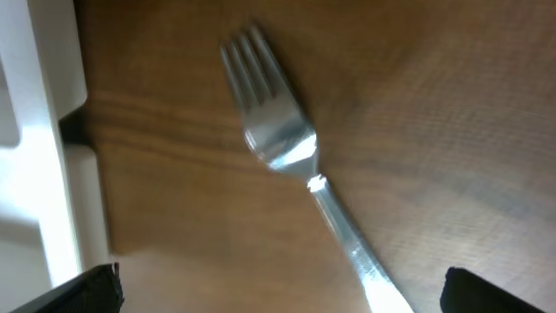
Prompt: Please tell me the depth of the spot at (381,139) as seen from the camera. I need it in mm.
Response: 147 mm from the camera.

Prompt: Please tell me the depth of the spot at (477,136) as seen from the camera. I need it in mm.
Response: 137 mm from the camera.

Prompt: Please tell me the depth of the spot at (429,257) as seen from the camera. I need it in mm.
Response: 160 mm from the camera.

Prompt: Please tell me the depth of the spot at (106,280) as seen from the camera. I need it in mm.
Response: 88 mm from the camera.

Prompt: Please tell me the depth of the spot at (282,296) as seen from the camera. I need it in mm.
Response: 190 mm from the camera.

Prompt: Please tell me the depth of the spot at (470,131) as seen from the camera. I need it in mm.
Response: 137 mm from the camera.

